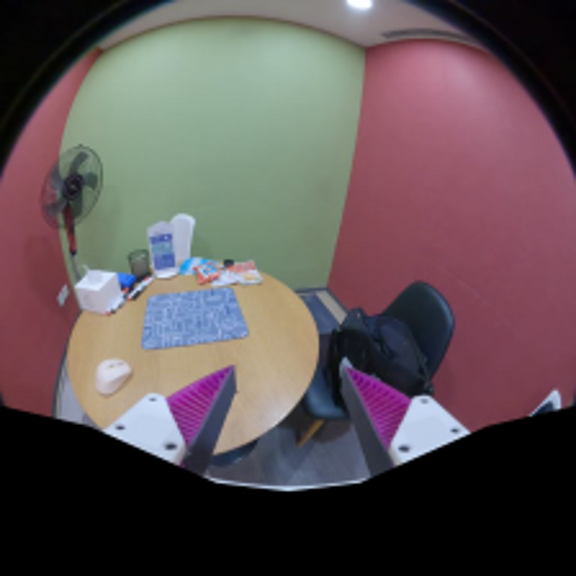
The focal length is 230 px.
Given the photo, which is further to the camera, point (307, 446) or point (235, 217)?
point (235, 217)

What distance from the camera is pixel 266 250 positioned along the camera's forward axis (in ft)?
5.91

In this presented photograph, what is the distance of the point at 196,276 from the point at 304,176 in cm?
120.3

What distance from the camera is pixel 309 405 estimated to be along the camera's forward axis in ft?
2.40

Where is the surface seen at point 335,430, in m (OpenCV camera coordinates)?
(0.267, 0.812, 1.065)

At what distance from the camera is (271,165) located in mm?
1439

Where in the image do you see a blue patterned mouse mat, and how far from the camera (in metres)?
(194,317), 0.611 metres

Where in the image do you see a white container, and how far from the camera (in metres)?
[181, 243], 1.146 metres

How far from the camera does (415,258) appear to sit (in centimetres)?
125.1

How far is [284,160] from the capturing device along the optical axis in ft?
4.75

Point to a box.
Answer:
(99,291)

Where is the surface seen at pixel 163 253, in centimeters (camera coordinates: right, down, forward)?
(-46.4, -12.6, 73.6)

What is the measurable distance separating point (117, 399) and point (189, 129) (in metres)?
1.50

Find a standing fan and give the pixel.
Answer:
(78, 186)

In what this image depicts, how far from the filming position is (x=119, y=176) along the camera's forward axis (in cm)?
102.7

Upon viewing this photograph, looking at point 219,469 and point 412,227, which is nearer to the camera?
point 219,469

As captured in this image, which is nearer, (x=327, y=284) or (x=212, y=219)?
(x=212, y=219)

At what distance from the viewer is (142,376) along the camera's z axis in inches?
15.94

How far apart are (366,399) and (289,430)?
1.19m

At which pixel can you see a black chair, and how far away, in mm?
(433, 312), 759 mm

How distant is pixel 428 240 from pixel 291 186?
3.415 ft

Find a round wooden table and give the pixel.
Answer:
(271, 348)

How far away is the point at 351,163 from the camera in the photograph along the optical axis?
1.63 meters
